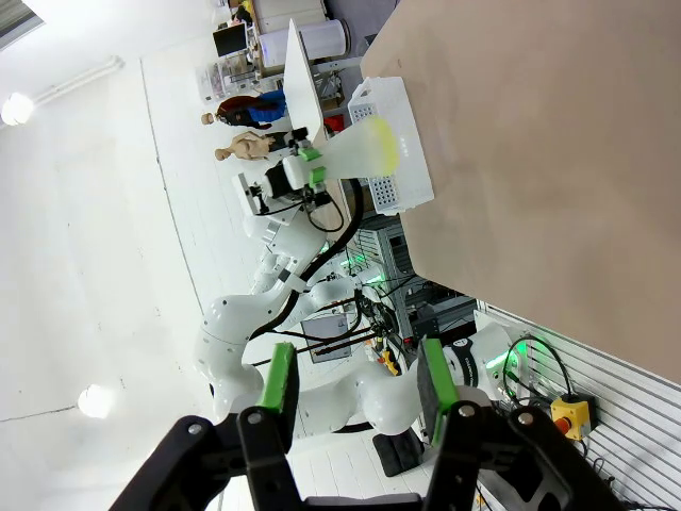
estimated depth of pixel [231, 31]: 332 centimetres
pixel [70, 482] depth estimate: 284 centimetres
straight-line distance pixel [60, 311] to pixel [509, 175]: 466 centimetres
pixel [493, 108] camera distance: 49 centimetres
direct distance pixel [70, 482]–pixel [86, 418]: 92 centimetres
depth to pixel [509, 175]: 50 centimetres
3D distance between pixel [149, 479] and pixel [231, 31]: 417 centimetres
